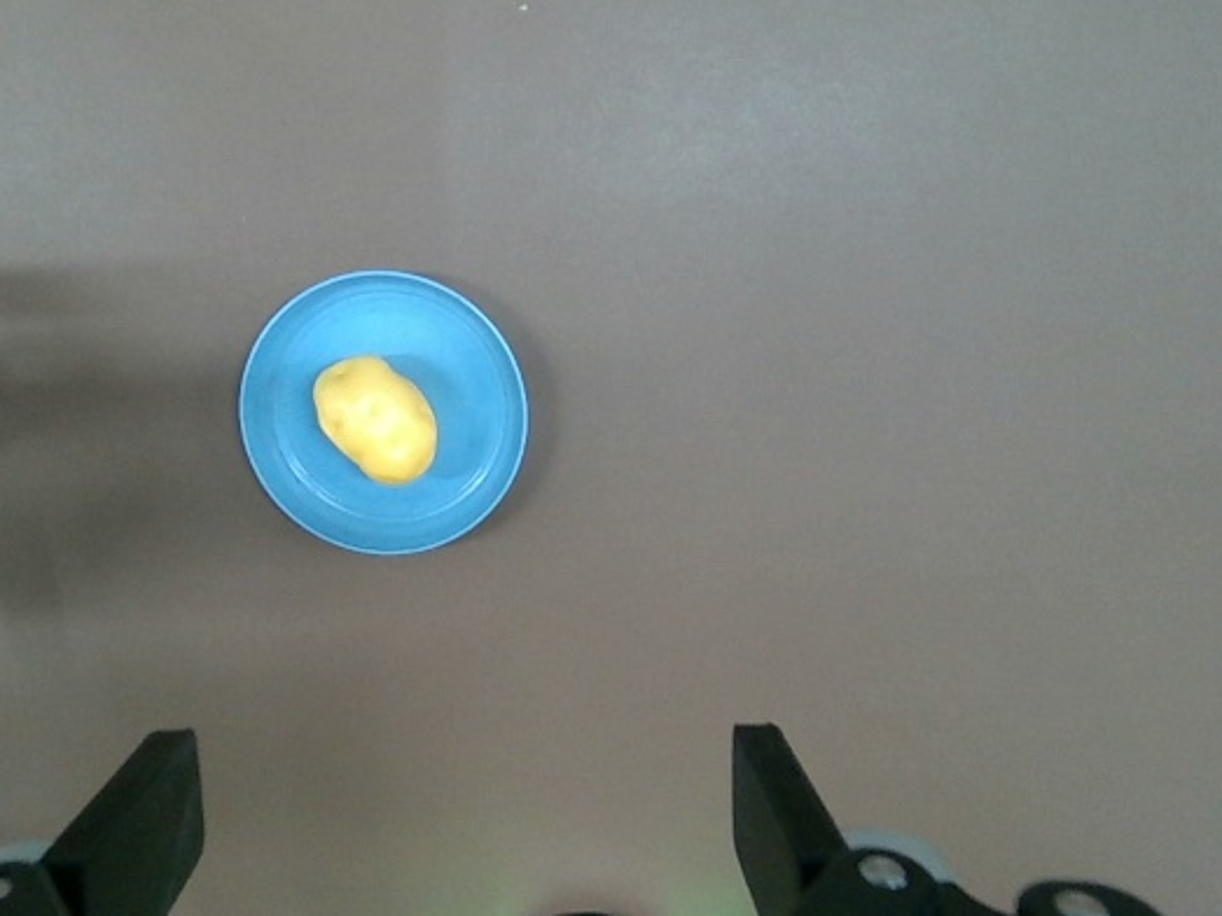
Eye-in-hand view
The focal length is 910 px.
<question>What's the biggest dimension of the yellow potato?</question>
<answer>9 cm</answer>
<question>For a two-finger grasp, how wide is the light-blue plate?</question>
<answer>20 cm</answer>
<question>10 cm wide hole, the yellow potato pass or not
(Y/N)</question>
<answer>Y</answer>
